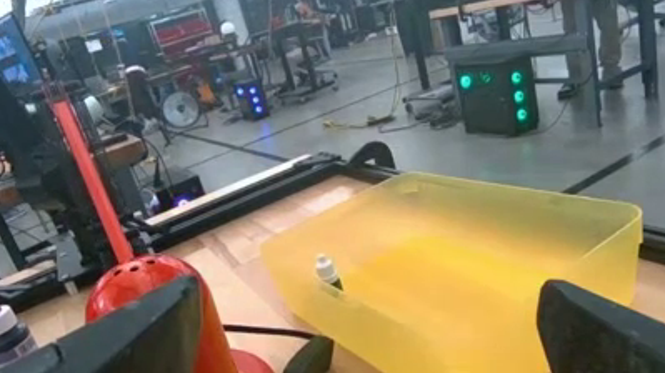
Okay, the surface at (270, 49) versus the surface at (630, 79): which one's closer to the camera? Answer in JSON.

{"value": "surface at (630, 79)"}

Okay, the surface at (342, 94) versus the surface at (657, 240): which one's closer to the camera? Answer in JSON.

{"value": "surface at (657, 240)"}

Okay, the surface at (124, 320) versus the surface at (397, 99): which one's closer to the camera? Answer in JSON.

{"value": "surface at (124, 320)"}

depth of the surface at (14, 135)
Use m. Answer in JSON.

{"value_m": 0.63}

